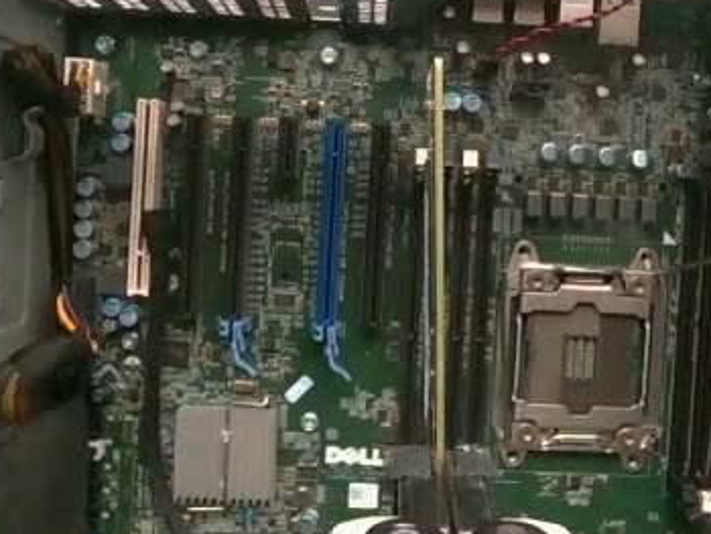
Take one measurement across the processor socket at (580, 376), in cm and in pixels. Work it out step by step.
Physical span ≈ 8.4 cm
Endpoints: (578, 451), (585, 267)
Span in pixels = √((585 - 578)² + (451 - 267)²) = 184 px
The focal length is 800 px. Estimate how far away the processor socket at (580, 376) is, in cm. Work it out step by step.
Depth = focal length × physical span / span in pixels = 800 × 8.4 / 184 = 36.5 cm
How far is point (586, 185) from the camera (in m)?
0.364
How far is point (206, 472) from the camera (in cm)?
35.2
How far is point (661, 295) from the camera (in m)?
0.363
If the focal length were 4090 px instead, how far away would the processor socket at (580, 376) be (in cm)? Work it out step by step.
Depth = focal length × physical span / span in pixels = 4090 × 8.4 / 184 = 186.7 cm
